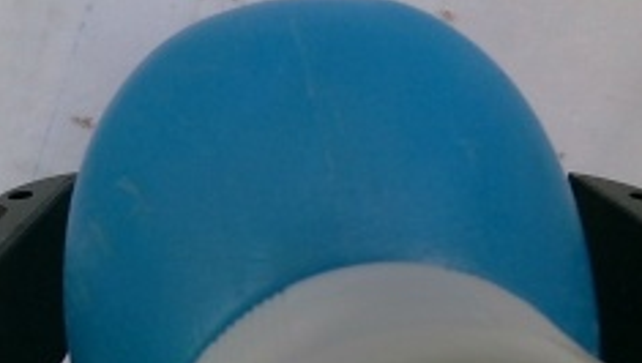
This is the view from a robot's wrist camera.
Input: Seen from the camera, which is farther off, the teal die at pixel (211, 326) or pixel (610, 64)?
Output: Not found.
Input: At which pixel can you see the blue bottle, and how far away, in centimeters?
Output: (318, 206), 7 cm
